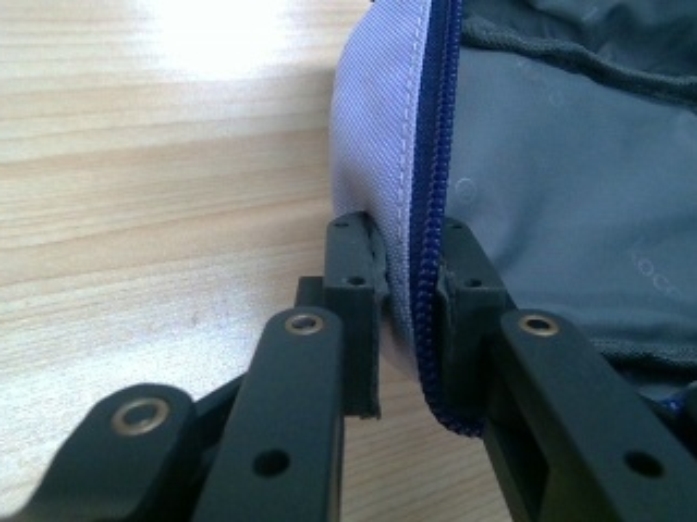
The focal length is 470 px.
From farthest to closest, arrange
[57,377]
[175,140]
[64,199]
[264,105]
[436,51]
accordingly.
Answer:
[264,105] > [175,140] > [64,199] > [57,377] > [436,51]

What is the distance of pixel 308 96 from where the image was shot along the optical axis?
0.734ft

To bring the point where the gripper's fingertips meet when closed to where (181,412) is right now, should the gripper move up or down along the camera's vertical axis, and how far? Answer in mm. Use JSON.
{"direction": "down", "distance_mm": 23}

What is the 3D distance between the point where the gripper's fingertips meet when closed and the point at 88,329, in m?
0.107

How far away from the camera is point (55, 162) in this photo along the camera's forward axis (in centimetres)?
17.7

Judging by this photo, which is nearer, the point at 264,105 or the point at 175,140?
the point at 175,140

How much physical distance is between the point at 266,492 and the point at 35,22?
0.769 feet

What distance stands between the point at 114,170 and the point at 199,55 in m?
0.073

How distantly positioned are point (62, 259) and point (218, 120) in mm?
84

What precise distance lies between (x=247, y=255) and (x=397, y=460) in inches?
3.59

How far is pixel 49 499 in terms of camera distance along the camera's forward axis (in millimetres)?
47

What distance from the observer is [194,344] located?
0.161 meters

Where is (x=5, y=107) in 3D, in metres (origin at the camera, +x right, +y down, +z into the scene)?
(-0.130, -0.058, 0.182)

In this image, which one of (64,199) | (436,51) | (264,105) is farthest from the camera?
(264,105)

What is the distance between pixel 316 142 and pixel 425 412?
12.3cm

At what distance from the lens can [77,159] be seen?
0.180m

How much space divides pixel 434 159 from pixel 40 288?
0.141 m

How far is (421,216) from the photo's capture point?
7.9 cm

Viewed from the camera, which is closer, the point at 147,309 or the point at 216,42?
the point at 147,309

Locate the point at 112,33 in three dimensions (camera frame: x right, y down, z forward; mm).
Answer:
(-104, -100, 210)

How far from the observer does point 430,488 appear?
0.159 meters

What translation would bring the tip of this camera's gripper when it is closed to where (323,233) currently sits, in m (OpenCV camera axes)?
(-0.018, -0.007, 0.086)

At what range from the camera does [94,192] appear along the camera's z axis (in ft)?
0.577

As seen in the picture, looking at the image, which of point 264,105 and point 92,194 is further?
point 264,105

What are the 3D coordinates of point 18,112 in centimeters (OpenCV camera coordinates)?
(-12.5, -5.7, 18.3)

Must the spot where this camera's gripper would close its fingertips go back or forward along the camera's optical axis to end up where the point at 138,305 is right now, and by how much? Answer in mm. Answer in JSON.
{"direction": "forward", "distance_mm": 55}

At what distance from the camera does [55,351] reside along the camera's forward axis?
150 mm
